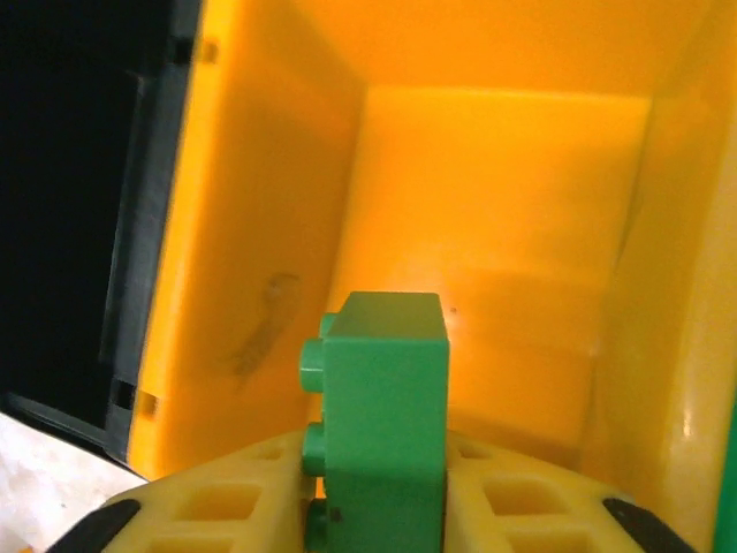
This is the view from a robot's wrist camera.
**how should the end effector move to reach the green lego near <386, 392>, relative to itself
In millimeters, please. Roughly is fine.**
right 2, up 27 and back 14

